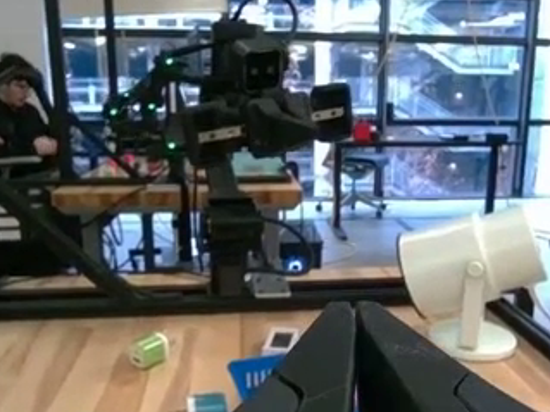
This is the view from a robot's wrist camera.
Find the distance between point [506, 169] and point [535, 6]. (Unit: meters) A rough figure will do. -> 1.26
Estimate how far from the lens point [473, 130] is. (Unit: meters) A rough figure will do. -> 4.40
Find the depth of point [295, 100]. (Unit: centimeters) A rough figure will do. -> 58
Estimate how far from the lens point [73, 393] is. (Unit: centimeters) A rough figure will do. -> 56
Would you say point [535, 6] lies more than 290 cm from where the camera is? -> Yes.
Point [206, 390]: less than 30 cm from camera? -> No.
